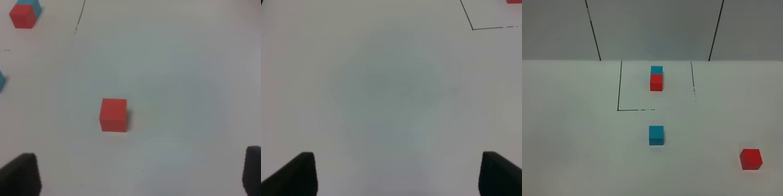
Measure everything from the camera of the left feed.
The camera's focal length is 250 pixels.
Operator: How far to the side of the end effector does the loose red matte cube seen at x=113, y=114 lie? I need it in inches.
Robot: Approximately 0.9 inches left.
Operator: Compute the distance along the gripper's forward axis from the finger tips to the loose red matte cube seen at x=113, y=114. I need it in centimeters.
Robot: Close to 24.7 centimeters.
